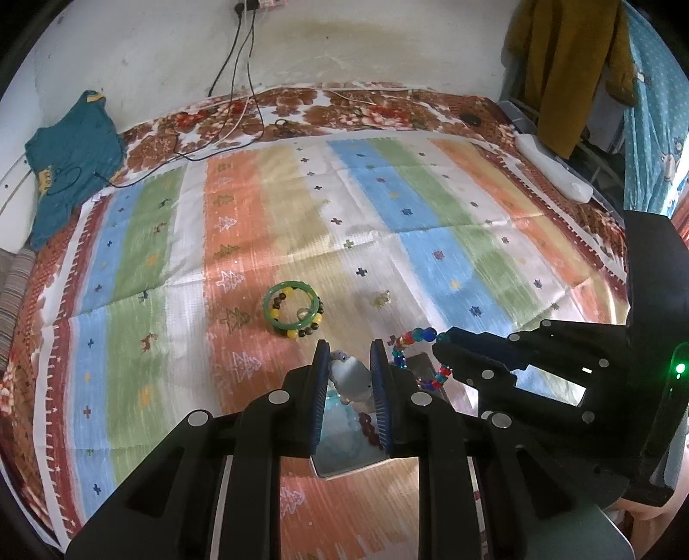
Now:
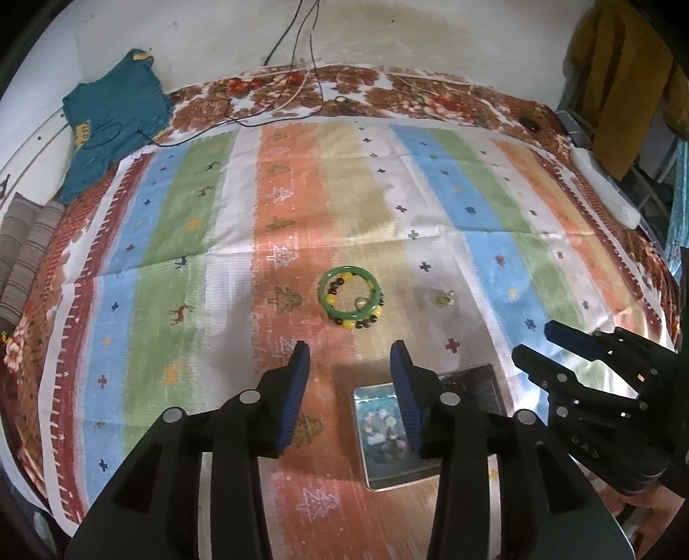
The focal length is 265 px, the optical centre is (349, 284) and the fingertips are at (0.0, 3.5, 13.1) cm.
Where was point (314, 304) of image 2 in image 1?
[261, 320]
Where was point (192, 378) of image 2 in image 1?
[162, 399]
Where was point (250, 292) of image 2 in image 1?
[204, 316]
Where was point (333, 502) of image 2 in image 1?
[299, 499]
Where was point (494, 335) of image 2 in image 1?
[436, 327]
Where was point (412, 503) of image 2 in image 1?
[374, 495]
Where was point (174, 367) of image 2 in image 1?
[146, 392]
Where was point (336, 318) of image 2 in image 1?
[281, 330]
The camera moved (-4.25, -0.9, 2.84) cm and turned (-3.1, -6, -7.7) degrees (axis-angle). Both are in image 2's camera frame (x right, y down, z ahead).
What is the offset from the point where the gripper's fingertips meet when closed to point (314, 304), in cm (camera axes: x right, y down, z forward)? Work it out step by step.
Match in image 1: (261, 320)
Lens distortion: too large to triangulate
Depth ≈ 31.6 cm
Right of the camera = (x - centre x) × depth / focal length = (314 - 349) × 31.6 / 265 = -4.2 cm
Down from the camera = (y - centre y) × depth / focal length = (304 - 284) × 31.6 / 265 = 2.4 cm
Offset = (right, down, depth) - fingertips = (-4.2, 2.4, 31.6) - (0.0, 3.5, 13.1) = (-4.2, -1.1, 18.5) cm
Would closing now pinch that exact spot? no
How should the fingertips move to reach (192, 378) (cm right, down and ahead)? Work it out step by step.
Match in image 1: (162, 399)
Lens distortion: too large to triangulate
Depth ≈ 24.3 cm
Right of the camera ≈ -17.4 cm
Down from the camera ≈ 10.4 cm
Offset = (right, down, depth) - fingertips = (-17.4, 10.4, 24.3) - (0.0, 3.5, 13.1) = (-17.4, 6.9, 11.2) cm
Would closing now pinch that exact spot? no
